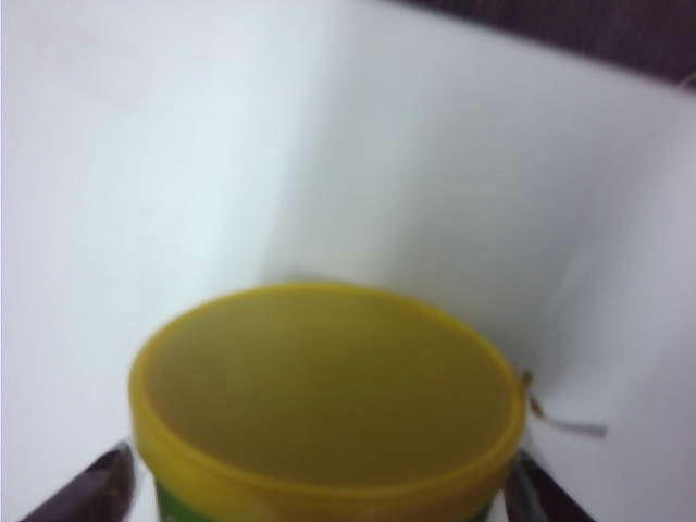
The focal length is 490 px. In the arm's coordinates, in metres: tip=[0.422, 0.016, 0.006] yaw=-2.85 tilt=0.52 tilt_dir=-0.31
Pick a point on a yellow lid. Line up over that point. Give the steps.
Yellow lid: at (302, 401)
Spot straight below the gripper: (308, 451)
Error right in the image: about -0.001 m
Error up in the image: about 0.010 m
Image right, in the arm's axes = (cos(yaw), sin(yaw)) = (cos(-2.85), sin(-2.85)) = (-0.958, -0.287)
Image up, in the arm's axes = (-sin(yaw), cos(yaw)) = (0.287, -0.958)
Move = error right * image right + error up * image up = -0.001 * (-0.958, -0.287) + 0.010 * (0.287, -0.958) = (0.004, -0.009) m
Goal = tip + move = (0.422, 0.016) + (0.004, -0.009) = (0.426, 0.007) m
Length of the move = sqrt(0.004^2 + (-0.009)^2) = 0.010 m
Lined up before the move (within 0.02 m)? 0.010 < 0.02, so yes
